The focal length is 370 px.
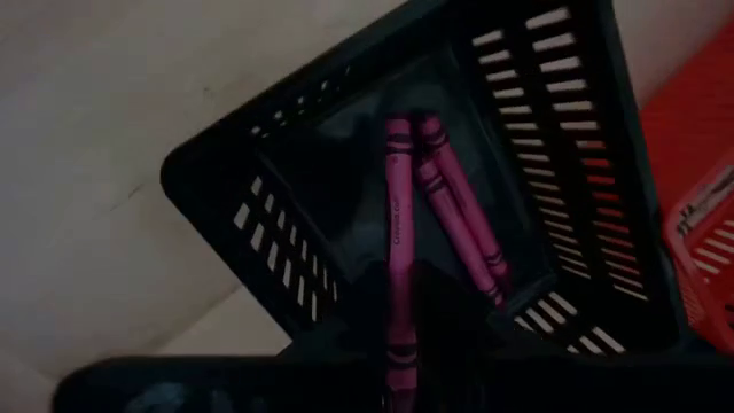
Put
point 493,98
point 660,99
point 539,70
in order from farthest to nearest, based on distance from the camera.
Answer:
point 660,99, point 493,98, point 539,70

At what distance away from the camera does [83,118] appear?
0.384 feet

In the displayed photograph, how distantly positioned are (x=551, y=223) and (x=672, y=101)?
7.0 cm

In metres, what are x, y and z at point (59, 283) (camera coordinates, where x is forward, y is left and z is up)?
(0.130, 0.110, -0.026)

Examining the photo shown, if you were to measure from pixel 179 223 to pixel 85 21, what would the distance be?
6.8 centimetres

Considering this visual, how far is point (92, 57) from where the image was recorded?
4.44 inches

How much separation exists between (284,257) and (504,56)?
9.8 cm

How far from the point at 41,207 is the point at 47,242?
1.3 cm

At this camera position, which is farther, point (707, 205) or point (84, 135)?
point (707, 205)

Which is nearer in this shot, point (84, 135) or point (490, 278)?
point (84, 135)

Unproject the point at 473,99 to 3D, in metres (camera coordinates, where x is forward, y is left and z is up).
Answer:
(0.147, -0.041, 0.044)

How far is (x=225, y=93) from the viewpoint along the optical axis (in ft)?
0.413

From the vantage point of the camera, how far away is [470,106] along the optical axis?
0.148m

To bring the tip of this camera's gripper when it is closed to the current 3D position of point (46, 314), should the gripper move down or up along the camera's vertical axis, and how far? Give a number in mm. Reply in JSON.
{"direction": "down", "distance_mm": 19}

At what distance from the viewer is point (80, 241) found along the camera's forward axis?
128 mm

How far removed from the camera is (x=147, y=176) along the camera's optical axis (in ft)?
0.417

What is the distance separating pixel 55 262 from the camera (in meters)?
0.127

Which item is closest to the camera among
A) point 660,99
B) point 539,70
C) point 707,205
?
point 539,70

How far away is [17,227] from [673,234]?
0.216 meters

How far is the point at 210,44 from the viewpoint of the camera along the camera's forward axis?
4.73 inches

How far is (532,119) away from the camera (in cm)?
13.3

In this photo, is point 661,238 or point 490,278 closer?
point 661,238

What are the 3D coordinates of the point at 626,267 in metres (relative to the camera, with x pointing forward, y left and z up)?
(0.141, -0.099, -0.022)

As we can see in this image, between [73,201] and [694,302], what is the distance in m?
0.228

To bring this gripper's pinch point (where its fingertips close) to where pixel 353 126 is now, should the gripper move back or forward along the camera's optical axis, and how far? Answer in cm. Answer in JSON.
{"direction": "forward", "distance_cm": 2.9}

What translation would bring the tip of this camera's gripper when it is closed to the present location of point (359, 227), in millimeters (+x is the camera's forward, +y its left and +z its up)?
(40, 14, 12)

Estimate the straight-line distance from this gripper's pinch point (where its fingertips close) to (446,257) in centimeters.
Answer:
5.9
